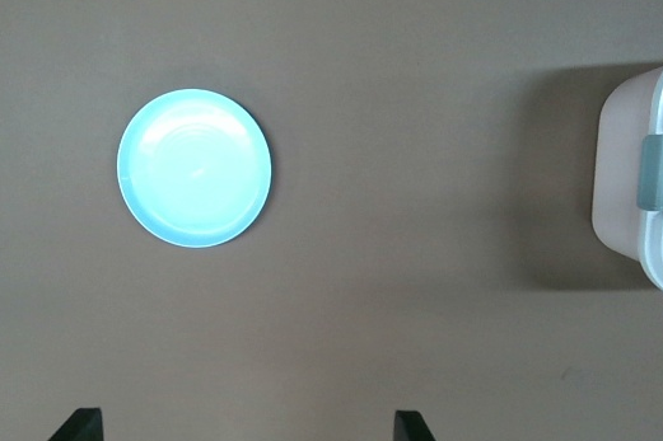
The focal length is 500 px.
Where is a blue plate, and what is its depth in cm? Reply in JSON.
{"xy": [194, 163], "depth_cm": 59.6}
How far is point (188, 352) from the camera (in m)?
0.648
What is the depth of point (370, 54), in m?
0.560
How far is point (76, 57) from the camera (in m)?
0.586
